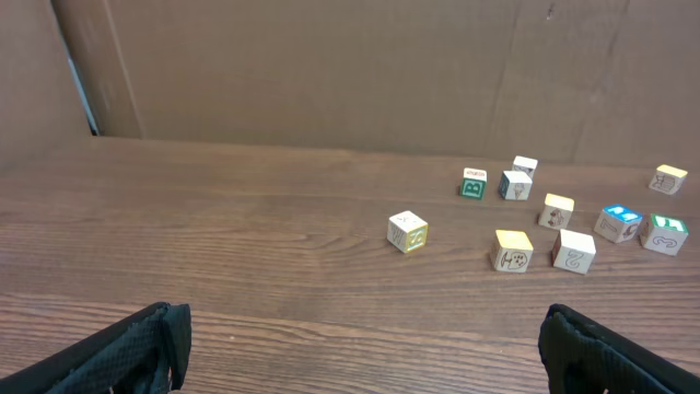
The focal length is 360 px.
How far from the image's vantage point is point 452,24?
520 millimetres

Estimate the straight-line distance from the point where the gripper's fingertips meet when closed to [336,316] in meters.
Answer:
0.223

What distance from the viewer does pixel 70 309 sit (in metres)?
0.308

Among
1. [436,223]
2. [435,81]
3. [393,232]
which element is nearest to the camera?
[393,232]

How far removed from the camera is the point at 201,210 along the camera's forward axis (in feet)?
1.464

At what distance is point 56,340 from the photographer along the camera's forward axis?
0.280 metres

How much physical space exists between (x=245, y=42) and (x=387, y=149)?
0.297 metres

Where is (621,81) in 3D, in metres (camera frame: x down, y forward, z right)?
(-0.175, 0.530, 0.408)

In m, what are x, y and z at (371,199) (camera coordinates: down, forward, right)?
(0.003, 0.479, 0.027)

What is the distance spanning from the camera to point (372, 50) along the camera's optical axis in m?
0.556

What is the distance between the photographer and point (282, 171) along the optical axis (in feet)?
1.793

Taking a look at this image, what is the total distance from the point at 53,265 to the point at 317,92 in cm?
42.6

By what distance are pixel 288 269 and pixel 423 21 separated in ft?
1.346

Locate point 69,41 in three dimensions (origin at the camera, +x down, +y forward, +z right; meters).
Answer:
(-0.280, 0.629, -0.504)

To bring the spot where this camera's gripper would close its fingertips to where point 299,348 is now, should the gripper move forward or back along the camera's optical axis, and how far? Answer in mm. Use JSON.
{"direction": "forward", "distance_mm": 183}

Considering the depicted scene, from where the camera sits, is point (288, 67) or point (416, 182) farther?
point (288, 67)

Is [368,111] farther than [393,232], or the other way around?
[368,111]

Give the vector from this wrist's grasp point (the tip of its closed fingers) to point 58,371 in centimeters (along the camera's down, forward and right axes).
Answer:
(-0.4, -3.5, -4.9)

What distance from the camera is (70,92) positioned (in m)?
0.657

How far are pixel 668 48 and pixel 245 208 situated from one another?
24.90 inches

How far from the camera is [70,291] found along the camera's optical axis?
1.067 ft

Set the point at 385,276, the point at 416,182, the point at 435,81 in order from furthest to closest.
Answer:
the point at 435,81, the point at 416,182, the point at 385,276

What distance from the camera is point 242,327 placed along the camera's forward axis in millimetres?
295

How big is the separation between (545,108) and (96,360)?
2.082 feet

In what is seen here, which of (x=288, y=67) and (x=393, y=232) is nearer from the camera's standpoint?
(x=393, y=232)

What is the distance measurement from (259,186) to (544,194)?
40.3 centimetres

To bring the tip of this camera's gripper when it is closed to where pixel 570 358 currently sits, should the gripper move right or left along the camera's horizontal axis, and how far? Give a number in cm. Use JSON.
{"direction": "right", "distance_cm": 5.2}
